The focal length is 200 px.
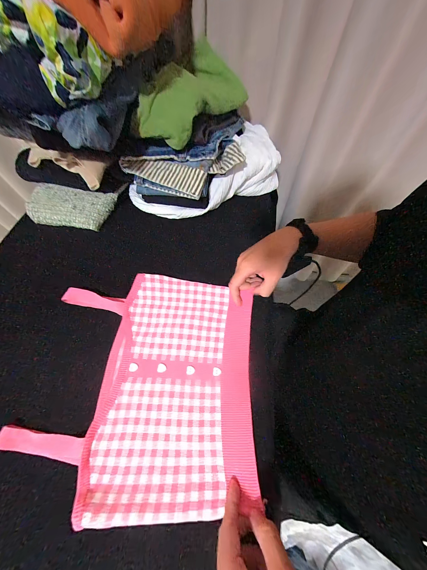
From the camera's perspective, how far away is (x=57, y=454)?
262mm

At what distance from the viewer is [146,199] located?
18.50 inches

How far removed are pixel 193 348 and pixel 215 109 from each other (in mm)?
510

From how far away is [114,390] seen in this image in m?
0.301

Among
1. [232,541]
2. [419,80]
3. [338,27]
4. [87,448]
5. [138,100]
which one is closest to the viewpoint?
[232,541]

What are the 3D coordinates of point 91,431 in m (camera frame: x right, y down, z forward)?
(-0.167, 0.202, 0.276)

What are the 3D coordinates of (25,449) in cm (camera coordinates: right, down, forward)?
(-24.7, 21.6, 26.4)

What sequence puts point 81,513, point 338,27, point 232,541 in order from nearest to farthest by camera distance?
point 232,541
point 81,513
point 338,27

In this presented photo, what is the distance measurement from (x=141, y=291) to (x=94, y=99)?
0.293 metres

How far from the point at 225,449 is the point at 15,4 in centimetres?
58.3

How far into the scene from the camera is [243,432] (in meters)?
0.276

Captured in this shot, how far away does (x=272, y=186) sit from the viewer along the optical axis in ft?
1.777

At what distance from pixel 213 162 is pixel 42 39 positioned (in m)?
0.280

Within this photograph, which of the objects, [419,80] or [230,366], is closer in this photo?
[230,366]

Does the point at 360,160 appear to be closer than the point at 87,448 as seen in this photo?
No

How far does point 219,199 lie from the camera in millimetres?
483

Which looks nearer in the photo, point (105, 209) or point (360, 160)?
point (105, 209)

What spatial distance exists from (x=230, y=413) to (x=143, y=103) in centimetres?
54.8

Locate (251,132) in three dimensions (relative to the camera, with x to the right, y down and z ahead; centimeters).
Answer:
(10.3, -41.8, 55.0)

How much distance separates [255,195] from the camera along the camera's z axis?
1.746ft

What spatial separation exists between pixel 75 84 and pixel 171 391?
0.440 metres

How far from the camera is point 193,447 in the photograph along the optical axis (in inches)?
10.56

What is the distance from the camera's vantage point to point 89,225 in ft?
1.450
